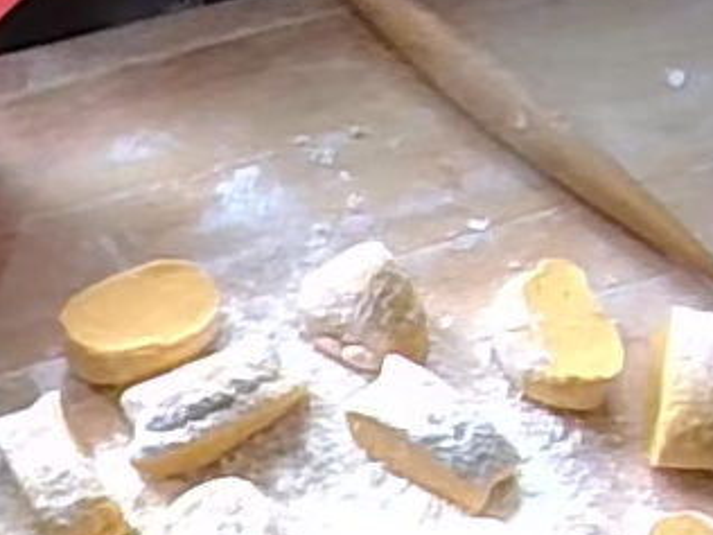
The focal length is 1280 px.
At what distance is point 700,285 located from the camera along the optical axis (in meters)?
0.525

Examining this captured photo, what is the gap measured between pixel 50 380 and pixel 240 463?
8.4 centimetres

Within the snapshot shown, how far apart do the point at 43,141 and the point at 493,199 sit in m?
0.196

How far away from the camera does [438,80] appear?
1.827 feet

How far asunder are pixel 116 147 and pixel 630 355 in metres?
0.236

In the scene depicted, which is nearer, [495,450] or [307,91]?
[495,450]

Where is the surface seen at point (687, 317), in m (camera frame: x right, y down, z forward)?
(0.128, 0.019, 0.493)

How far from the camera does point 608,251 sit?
0.537 m

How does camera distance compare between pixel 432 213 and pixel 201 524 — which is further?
pixel 432 213

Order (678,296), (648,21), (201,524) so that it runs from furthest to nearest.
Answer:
(648,21) > (678,296) > (201,524)

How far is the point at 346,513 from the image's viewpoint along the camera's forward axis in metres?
0.488

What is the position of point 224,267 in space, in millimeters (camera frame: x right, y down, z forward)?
(-55, 0, 532)

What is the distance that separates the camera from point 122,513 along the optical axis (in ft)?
1.542

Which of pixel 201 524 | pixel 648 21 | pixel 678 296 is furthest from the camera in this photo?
pixel 648 21

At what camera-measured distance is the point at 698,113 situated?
22.46 inches

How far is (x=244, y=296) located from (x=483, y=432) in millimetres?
119

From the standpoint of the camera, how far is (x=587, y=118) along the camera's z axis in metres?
0.571

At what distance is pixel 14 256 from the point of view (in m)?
0.532

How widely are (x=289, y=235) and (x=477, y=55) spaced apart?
4.50 inches

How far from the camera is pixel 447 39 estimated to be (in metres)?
0.559

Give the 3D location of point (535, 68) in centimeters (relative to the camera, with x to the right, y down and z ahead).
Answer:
(8.3, -9.1, 58.4)

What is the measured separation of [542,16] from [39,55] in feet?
0.760
